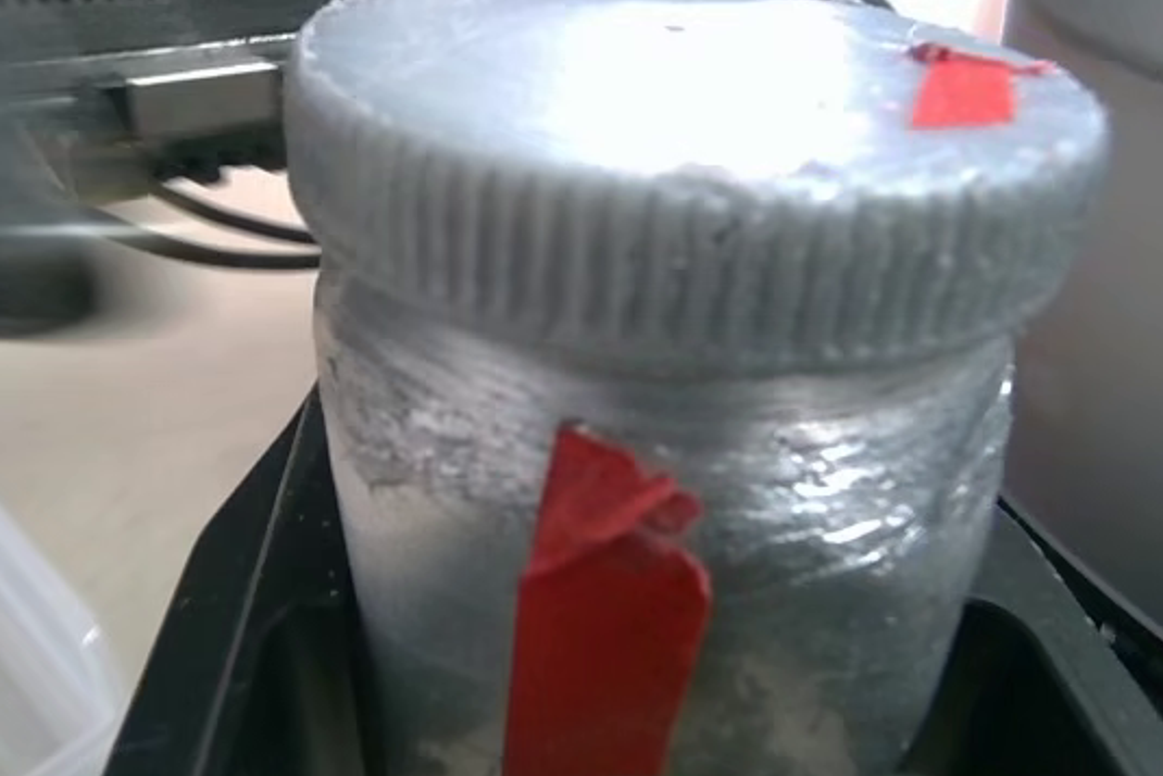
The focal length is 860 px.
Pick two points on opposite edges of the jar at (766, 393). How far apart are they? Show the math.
Real size: about 4.7 cm
Endpoints: (321, 381), (1008, 401)
Apparent size = sqrt((1008 - 321)^2 + (401 - 381)^2) = 687 px
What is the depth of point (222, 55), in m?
0.099
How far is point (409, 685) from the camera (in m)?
0.062
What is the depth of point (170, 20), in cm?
9.5
